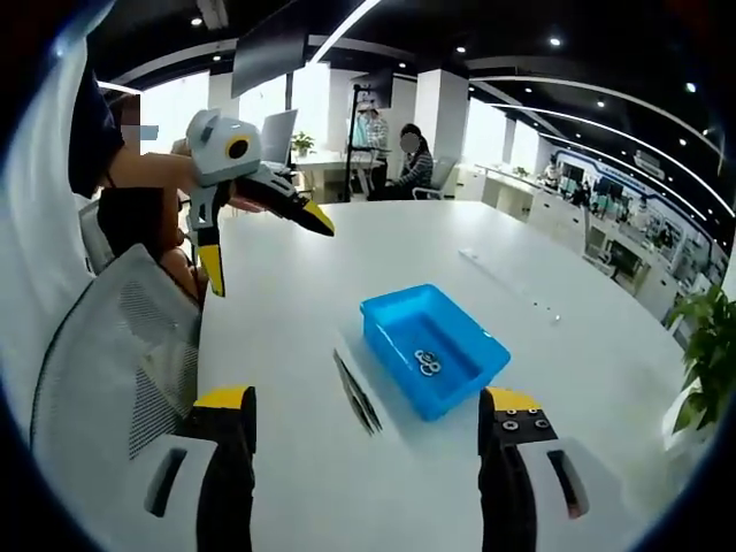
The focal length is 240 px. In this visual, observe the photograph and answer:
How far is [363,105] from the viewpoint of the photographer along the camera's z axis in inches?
63.30

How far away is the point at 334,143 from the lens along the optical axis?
3.569m

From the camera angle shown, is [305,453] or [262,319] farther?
[262,319]

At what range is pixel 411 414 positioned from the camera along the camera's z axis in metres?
0.233

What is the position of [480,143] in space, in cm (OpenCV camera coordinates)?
(230.9, -290.9, 413.0)

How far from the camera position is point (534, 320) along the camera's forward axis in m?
0.376

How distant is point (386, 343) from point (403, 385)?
5.3 centimetres

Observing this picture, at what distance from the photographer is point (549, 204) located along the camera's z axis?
1.933 meters

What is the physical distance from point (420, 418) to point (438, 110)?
171.24 inches

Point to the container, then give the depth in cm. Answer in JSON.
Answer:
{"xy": [436, 349], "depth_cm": 31.4}

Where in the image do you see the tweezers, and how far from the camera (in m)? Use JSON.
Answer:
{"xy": [355, 393], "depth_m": 0.252}

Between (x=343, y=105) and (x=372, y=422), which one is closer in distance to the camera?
(x=372, y=422)

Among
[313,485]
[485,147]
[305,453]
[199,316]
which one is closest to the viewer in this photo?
[313,485]

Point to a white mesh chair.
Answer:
[116, 346]

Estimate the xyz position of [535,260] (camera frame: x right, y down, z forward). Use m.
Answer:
(0.491, -0.063, 0.601)

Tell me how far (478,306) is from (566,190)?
5187 millimetres

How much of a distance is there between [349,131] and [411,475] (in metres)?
2.103

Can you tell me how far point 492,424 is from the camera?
0.324 ft

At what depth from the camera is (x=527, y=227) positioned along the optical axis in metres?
0.902

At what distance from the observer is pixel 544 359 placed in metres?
0.297
